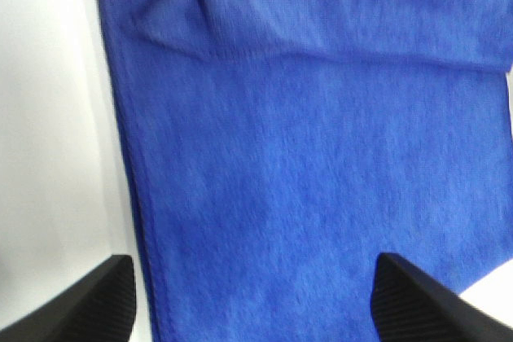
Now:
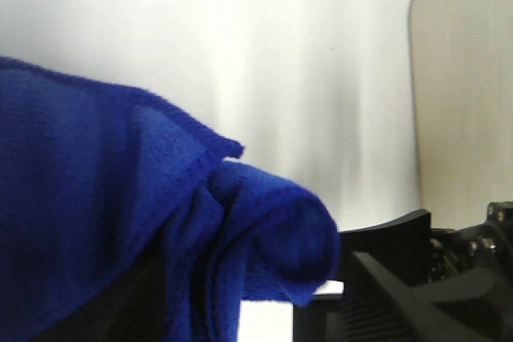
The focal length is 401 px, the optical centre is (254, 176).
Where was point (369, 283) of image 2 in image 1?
on the gripper
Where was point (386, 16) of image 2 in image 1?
out of view
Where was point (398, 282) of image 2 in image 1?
on the gripper
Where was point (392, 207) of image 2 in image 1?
out of view
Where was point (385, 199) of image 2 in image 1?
out of view
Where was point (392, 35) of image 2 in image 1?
out of view
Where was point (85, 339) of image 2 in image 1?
on the gripper
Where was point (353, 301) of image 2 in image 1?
on the gripper
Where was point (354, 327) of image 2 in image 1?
on the gripper
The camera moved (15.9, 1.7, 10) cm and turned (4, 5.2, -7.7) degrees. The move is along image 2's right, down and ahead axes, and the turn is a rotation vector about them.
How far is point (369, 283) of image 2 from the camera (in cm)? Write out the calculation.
Same point in image 1: it moves with the camera, so can't triangulate
Depth ≈ 10.0 cm
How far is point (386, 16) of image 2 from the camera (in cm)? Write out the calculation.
Same point in image 1: out of view, so can't triangulate
Depth ≈ 35.7 cm
